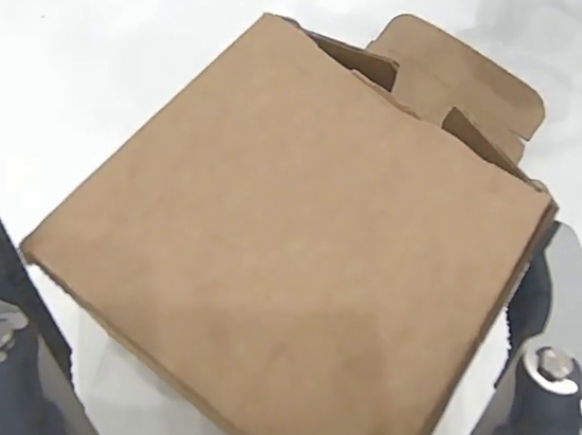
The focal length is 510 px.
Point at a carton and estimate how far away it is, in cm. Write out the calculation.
Pixel: (291, 279)
Edge pixels: (180, 92), (479, 346)
Size in the image = sqrt((479 - 180)^2 + (346 - 92)^2) = 392 px
True size ≈ 8.2 cm
Distance = focal length * true size / size in the image = 510 * 8.2 / 392 = 10.7 cm
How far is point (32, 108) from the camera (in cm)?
20.2
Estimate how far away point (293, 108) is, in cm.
11.5
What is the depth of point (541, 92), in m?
0.23
